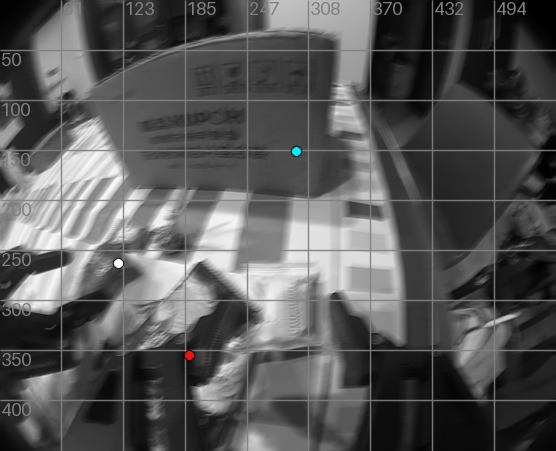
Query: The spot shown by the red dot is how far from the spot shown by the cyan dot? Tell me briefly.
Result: Close to 155 mm.
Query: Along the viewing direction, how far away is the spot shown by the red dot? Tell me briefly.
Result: About 69 mm from the camera.
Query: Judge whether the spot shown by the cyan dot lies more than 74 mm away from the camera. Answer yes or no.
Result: Yes
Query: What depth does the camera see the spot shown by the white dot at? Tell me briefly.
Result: Around 153 mm.
